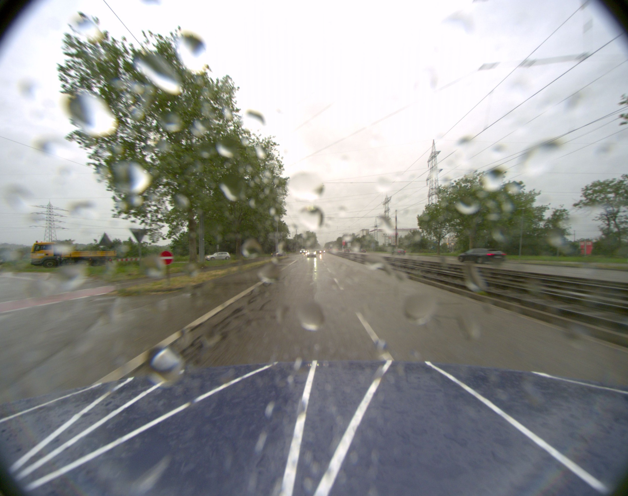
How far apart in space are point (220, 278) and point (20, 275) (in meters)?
18.1

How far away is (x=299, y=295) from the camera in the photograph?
7849 millimetres

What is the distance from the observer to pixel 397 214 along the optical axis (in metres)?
59.7

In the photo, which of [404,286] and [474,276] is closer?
[404,286]

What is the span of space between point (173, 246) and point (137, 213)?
46.5 metres

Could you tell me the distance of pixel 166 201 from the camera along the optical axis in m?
15.0

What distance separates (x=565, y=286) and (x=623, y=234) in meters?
53.2

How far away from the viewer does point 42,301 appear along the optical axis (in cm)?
825

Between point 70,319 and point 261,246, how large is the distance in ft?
189

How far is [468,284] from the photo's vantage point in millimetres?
9907

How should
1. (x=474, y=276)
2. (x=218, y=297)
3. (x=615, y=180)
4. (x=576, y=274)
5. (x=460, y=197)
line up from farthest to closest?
(x=615, y=180)
(x=460, y=197)
(x=576, y=274)
(x=474, y=276)
(x=218, y=297)

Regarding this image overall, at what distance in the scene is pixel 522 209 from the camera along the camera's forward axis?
31164 millimetres

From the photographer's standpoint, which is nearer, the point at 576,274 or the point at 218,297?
the point at 218,297

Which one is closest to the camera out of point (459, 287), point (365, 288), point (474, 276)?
point (365, 288)

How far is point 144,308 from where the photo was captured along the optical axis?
658 cm

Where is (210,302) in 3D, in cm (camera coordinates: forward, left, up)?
(716, 341, -168)

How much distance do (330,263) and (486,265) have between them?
14.3 m

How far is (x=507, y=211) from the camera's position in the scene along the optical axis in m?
30.8

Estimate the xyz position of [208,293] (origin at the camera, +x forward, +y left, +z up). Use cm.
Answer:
(907, 438, -177)

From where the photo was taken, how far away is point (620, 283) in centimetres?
940

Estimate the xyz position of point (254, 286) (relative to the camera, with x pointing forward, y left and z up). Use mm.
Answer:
(10065, 2782, -1629)

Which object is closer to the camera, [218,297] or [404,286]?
[218,297]

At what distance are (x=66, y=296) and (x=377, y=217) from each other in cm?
4989
